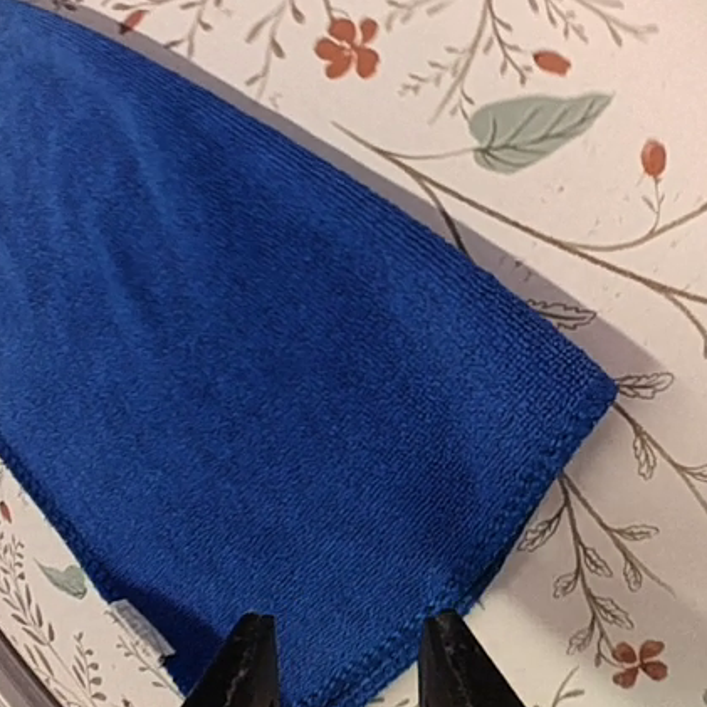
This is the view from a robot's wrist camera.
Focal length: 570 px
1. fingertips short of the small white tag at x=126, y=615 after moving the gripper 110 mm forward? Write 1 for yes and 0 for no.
0
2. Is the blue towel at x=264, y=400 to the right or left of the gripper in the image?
Left
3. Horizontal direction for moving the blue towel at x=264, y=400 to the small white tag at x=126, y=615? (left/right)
Left
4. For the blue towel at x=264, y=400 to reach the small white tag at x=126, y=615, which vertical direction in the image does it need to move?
Down
